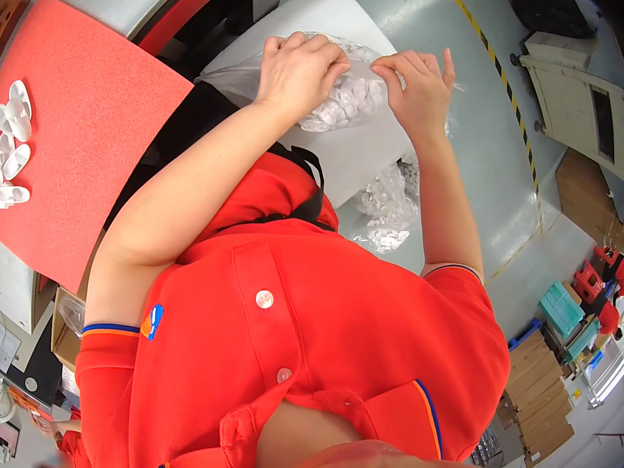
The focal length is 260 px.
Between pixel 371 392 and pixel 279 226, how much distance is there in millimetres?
177

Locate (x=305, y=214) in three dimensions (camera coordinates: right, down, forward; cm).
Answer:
(-0.7, -2.4, 31.6)

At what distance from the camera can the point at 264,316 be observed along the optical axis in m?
0.158

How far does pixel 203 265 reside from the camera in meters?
0.166

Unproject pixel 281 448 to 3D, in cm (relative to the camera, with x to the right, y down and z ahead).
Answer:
(-1.5, 13.5, 12.3)

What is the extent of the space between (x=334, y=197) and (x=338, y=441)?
0.673 metres

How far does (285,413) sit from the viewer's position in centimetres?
14.1

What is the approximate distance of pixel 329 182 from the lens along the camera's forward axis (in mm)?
722

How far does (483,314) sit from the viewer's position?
204 millimetres

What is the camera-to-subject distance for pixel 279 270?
169 millimetres

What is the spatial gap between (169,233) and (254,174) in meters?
0.131

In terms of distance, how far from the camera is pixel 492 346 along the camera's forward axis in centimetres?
16.8

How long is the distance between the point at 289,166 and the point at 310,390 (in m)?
0.291

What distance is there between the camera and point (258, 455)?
11.9 cm

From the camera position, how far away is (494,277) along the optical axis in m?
1.656

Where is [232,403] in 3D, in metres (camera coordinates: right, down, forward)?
(-0.046, 0.101, 0.126)
